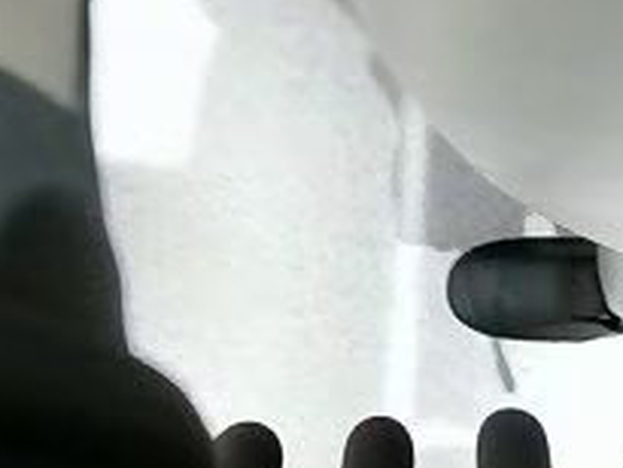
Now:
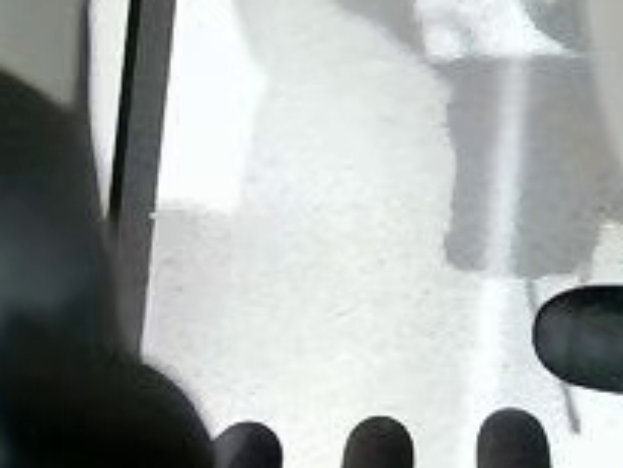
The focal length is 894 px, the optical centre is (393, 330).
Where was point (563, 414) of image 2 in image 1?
[492, 370]
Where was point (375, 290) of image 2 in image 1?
[291, 254]
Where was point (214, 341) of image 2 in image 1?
[134, 314]
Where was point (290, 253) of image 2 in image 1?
[205, 223]
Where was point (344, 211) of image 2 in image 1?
[256, 177]
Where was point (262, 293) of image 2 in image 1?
[180, 263]
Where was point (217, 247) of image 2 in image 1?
[128, 219]
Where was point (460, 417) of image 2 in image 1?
[382, 376]
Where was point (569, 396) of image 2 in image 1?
[485, 346]
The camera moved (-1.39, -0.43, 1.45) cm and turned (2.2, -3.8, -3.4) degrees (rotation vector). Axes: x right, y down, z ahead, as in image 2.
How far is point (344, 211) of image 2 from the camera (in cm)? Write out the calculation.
Match in image 1: (256, 177)
Lens distortion: small
With the camera's turn undone = (256, 177) rotated by (-2.2, 3.8, 3.4) degrees = (325, 207)
Shift in x = 325 - 344 = -19 px
Pixels from centre = 325 - 393 = -68 px
Depth = (focal length · move right - pixels from centre · move ahead) / shift = (894 · (-1.39) - (-68) · 1.45) / (-19) = (-1242.66 - (-98.6)) / (-19) = -1144.06 / (-19) = 60.2 cm
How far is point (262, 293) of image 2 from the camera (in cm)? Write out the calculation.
Match in image 1: (180, 263)
Lens distortion: small
With the camera's turn undone = (180, 263) rotated by (-2.2, 3.8, 3.4) degrees = (245, 288)
Shift in x = 245 - 262 = -17 px
Pixels from centre = 245 - 393 = -148 px
Depth = (focal length · move right - pixels from centre · move ahead) / shift = (894 · (-1.39) - (-148) · 1.45) / (-17) = (-1242.66 - (-214.6)) / (-17) = -1028.06 / (-17) = 60.5 cm
